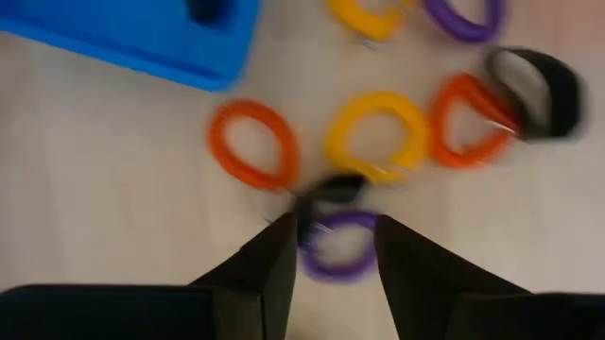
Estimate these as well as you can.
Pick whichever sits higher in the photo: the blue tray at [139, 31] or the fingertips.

the blue tray at [139, 31]

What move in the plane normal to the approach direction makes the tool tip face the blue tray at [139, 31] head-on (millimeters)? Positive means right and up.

[-117, 74]

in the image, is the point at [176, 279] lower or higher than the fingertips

lower

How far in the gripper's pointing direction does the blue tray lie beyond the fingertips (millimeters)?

116

